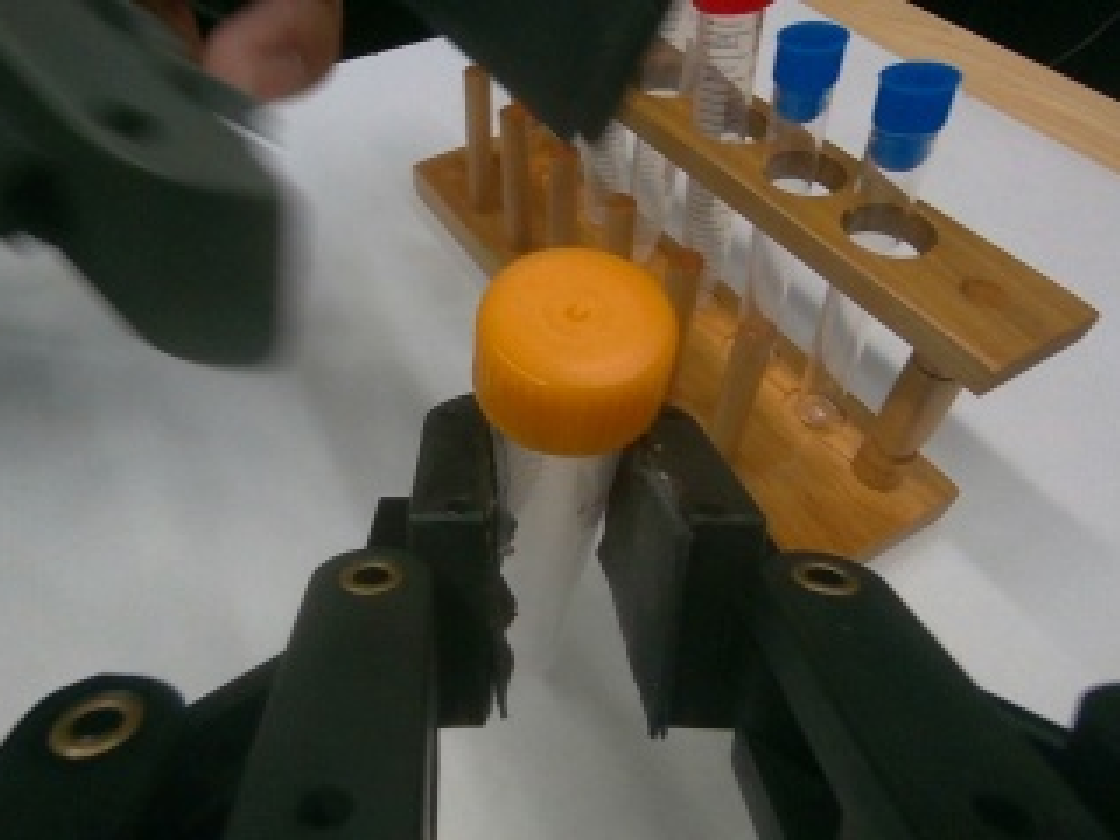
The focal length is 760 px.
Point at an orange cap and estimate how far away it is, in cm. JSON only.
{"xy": [575, 330], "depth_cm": 6.4}
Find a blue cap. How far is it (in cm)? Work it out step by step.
Position in the image: (810, 43)
Edges: (775, 62), (839, 78)
Size in the image = √((839 − 775)² + (78 − 62)²) = 66 px
Physical size ≈ 1.6 cm
Distance from the camera = focal length × physical size ÷ size in the image = 760 × 1.6 ÷ 66 = 18.4 cm
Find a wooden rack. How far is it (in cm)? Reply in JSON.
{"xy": [841, 481], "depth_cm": 22.6}
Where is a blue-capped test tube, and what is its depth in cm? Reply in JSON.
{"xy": [918, 82], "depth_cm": 16.5}
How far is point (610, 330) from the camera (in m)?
0.064
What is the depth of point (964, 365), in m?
0.166
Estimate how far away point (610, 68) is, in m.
0.095
